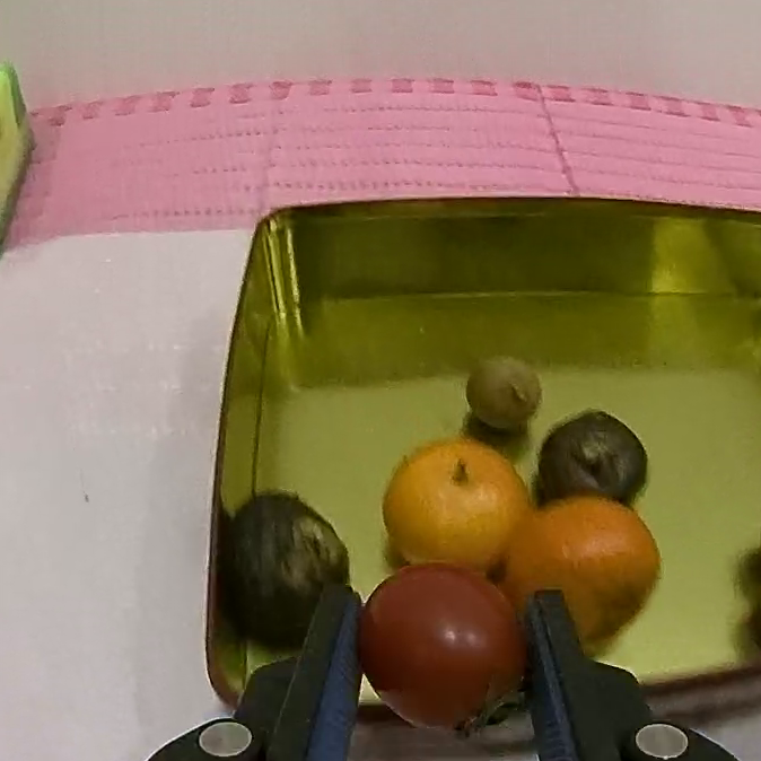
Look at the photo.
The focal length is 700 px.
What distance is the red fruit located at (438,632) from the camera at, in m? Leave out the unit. 0.104
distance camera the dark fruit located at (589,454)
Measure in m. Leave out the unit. 0.206
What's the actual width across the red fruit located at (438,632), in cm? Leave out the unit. 2.6
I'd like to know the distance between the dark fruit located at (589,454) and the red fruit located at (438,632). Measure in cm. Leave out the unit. 11.4
